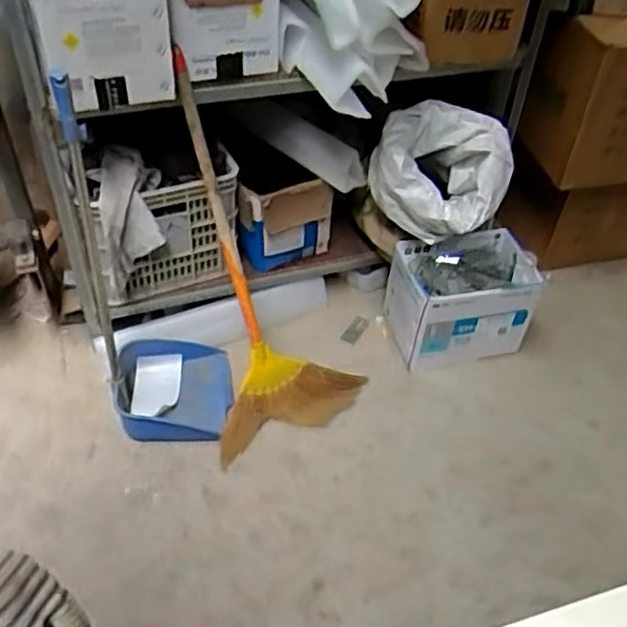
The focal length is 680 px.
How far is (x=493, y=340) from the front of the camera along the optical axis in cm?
174.3

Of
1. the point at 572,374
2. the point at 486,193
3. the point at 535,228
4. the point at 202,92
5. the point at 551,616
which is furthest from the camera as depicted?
the point at 535,228

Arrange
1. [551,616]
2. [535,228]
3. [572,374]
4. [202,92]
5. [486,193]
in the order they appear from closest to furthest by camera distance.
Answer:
[551,616] → [202,92] → [486,193] → [572,374] → [535,228]

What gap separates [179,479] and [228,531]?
152 millimetres

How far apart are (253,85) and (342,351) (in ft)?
2.381

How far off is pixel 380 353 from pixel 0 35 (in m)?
1.134

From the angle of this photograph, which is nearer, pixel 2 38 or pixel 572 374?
pixel 2 38

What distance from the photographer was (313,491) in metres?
1.497

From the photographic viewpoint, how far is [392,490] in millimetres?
1488

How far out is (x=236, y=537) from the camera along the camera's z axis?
1.439m

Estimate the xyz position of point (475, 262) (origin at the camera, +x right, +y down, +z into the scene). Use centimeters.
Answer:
(42.5, -13.4, 176.8)

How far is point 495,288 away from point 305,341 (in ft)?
1.664

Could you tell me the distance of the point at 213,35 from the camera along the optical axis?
1.260 meters

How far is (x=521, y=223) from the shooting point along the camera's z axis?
6.840 ft

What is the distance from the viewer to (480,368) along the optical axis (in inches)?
69.12

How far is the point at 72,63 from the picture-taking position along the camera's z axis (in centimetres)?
114.4

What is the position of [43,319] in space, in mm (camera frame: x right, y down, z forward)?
(-692, 15, 1771)

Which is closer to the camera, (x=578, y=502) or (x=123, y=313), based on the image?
(x=578, y=502)

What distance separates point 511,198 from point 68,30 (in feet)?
4.417

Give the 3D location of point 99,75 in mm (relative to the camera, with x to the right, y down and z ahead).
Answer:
(-363, -404, 1161)

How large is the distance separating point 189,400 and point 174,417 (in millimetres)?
124

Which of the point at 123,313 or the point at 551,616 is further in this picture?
the point at 123,313

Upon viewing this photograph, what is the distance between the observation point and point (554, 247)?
6.950 ft
